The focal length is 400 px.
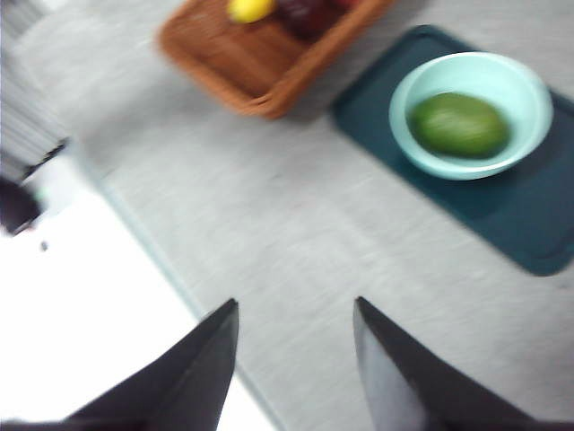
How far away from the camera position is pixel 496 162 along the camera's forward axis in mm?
350

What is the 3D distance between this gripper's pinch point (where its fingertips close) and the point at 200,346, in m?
0.039

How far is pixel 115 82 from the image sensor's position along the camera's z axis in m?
0.555

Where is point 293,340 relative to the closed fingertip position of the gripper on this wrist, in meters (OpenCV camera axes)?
(-0.001, 0.085, 0.245)

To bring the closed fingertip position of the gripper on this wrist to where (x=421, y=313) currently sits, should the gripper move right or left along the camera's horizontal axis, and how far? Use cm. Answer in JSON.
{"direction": "right", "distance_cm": 10.9}

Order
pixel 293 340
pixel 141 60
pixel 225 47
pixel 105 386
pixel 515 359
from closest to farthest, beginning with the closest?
pixel 515 359, pixel 293 340, pixel 105 386, pixel 225 47, pixel 141 60

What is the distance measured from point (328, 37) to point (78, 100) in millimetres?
364

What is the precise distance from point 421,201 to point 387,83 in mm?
144

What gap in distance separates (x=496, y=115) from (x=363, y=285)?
187 mm

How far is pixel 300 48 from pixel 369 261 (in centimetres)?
27.1

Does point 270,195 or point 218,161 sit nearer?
point 270,195

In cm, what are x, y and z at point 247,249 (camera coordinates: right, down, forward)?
(-4.8, 3.6, 41.3)

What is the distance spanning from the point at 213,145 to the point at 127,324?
216mm

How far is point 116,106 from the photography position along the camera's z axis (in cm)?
53.7

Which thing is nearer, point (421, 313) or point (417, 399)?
point (417, 399)

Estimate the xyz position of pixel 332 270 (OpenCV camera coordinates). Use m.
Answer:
(0.036, 0.054, 0.383)

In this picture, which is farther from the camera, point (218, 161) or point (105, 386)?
point (218, 161)

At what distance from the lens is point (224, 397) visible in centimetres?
10.8

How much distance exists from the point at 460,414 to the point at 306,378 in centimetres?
30.8

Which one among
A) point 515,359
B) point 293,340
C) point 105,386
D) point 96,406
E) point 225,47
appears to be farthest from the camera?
point 225,47

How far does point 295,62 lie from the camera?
1.567 ft

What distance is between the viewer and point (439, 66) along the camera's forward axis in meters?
0.372

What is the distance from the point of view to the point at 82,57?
0.590 m

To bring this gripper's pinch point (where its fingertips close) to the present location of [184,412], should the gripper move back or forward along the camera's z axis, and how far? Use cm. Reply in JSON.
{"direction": "back", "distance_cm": 4.4}

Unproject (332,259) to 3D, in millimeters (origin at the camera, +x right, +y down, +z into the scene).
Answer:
(37, 44, 388)

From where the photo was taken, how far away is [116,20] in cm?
60.4

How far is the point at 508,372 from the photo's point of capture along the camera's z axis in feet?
1.049
